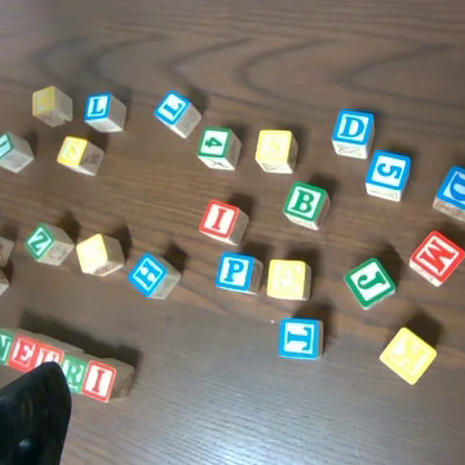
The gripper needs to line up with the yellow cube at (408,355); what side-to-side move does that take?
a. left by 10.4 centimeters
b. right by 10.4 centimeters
b. right by 10.4 centimeters
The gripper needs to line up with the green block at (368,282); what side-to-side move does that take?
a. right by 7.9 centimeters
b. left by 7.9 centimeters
a. right by 7.9 centimeters
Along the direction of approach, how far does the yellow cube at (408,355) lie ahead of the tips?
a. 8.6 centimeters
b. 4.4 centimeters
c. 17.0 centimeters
c. 17.0 centimeters
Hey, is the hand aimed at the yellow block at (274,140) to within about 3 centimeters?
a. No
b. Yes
b. Yes
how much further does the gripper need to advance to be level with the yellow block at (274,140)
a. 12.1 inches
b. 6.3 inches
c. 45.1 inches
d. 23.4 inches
a. 12.1 inches
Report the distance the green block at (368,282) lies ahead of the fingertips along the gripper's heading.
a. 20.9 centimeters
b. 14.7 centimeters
a. 20.9 centimeters
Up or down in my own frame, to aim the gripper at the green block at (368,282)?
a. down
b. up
a. down
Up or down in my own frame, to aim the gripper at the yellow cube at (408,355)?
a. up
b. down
b. down
